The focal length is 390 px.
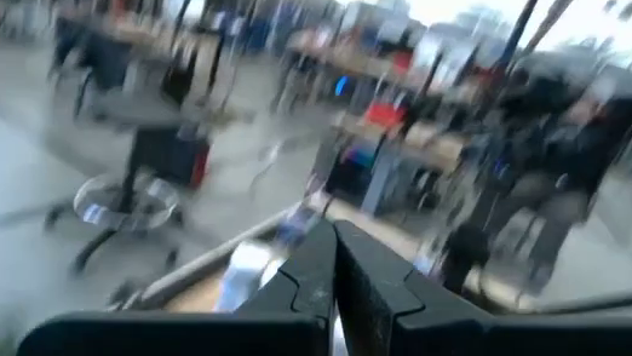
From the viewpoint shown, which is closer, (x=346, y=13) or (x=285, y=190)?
(x=285, y=190)

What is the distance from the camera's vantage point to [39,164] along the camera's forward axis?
229.8 cm

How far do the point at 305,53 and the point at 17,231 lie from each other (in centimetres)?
308.2

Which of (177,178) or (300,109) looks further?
(300,109)

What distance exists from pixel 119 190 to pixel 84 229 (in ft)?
0.90

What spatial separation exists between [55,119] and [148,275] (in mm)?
1908

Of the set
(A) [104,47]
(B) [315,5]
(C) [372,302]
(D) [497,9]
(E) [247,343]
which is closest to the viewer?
(E) [247,343]

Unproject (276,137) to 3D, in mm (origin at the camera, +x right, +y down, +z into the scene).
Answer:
(-413, -422, 4061)

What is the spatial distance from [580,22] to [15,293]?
147.70 inches

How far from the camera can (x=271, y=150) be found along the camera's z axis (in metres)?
3.69

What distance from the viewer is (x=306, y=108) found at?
14.406ft

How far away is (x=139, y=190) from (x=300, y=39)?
8.699 ft

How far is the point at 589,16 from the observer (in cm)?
287.5

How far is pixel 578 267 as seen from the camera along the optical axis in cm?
240.8

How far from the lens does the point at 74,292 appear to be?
1545 millimetres

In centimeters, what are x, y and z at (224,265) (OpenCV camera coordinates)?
(-16.3, 15.6, 69.5)

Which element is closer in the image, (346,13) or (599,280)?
(599,280)

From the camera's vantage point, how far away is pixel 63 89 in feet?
11.36

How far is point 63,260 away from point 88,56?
0.91m

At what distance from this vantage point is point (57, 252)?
1.71 metres

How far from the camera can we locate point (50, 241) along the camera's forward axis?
1.76m

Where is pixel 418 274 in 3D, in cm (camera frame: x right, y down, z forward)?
(1.9, 1.8, 7.4)

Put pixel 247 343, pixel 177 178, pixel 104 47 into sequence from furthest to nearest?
pixel 177 178, pixel 104 47, pixel 247 343
